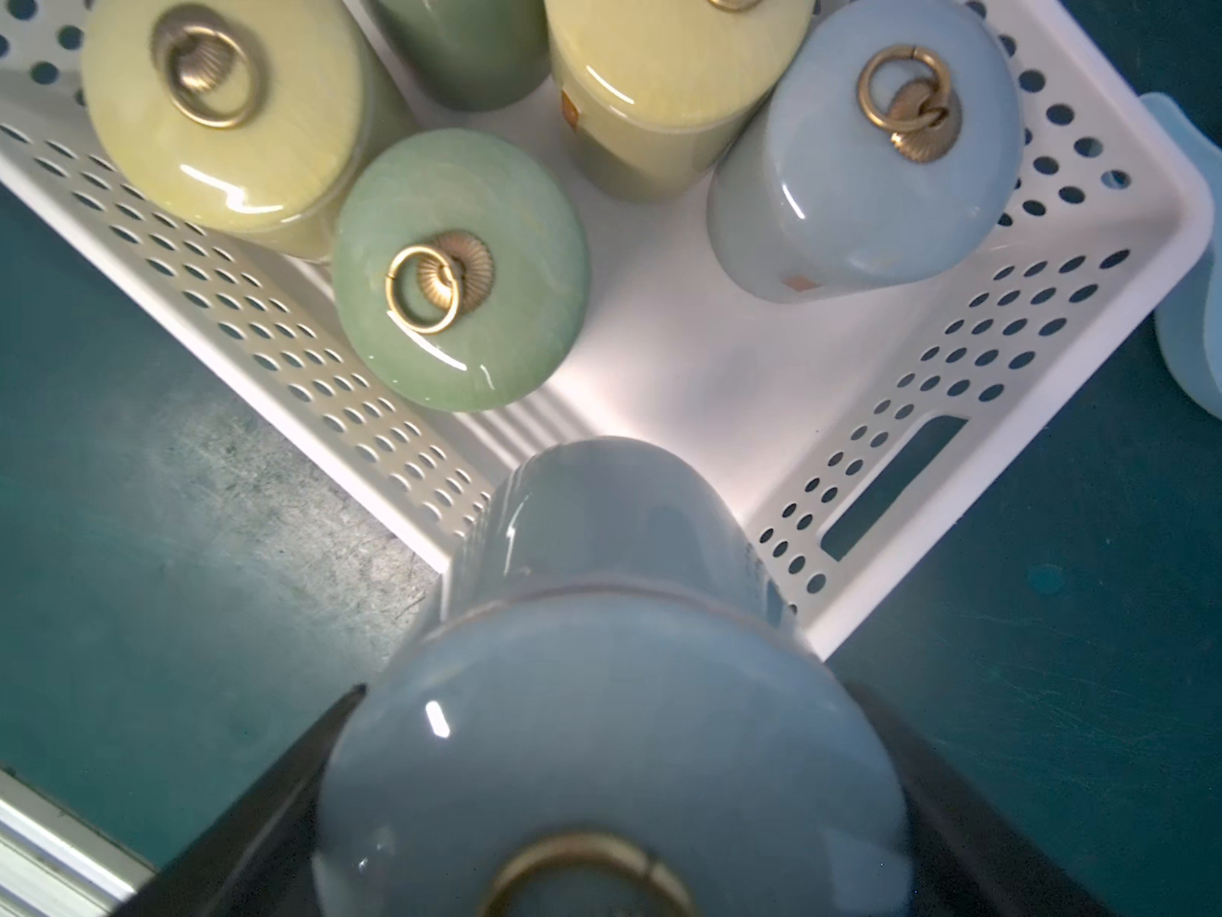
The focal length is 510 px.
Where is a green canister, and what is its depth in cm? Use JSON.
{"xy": [459, 265], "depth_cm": 14.3}
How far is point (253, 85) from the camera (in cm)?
14.2
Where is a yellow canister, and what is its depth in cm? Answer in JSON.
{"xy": [668, 71], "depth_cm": 15.1}
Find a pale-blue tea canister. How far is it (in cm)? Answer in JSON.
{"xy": [867, 176], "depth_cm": 15.3}
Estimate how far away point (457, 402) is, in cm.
16.1
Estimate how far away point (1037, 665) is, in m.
0.272
